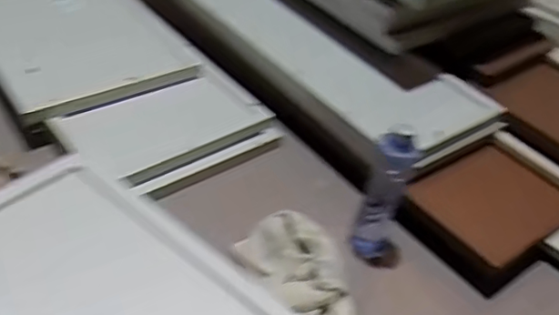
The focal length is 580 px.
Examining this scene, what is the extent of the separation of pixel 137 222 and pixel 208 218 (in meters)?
0.182

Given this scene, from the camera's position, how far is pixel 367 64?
0.973 m

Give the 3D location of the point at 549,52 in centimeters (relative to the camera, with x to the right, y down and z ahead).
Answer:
(48.9, -19.0, 105.8)

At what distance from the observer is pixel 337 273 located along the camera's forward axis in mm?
726

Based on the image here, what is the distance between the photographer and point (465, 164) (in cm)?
85.9

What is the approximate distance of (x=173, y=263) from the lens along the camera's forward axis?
58.7 cm

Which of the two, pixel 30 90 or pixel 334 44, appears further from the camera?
pixel 334 44

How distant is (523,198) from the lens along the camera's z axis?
2.745 ft

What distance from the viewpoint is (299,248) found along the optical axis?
763mm

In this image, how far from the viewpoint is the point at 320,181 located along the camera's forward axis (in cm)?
87.9

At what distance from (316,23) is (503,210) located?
1.479 ft

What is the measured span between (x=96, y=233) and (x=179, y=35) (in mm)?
555

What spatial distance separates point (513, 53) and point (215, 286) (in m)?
0.790

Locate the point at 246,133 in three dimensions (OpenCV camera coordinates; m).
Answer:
(-0.053, -0.038, 0.932)

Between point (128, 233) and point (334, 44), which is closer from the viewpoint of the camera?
point (128, 233)

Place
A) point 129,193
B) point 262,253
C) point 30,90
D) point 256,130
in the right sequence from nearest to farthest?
point 129,193 → point 262,253 → point 30,90 → point 256,130

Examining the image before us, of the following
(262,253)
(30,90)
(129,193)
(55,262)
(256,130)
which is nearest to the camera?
(55,262)

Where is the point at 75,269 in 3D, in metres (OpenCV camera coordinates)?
(-0.200, 0.109, 0.573)

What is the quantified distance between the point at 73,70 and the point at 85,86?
0.043 meters

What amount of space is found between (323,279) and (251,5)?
61.2 cm

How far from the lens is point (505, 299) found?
76.6 centimetres

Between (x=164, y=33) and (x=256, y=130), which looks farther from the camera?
(x=164, y=33)

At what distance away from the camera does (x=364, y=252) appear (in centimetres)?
80.8
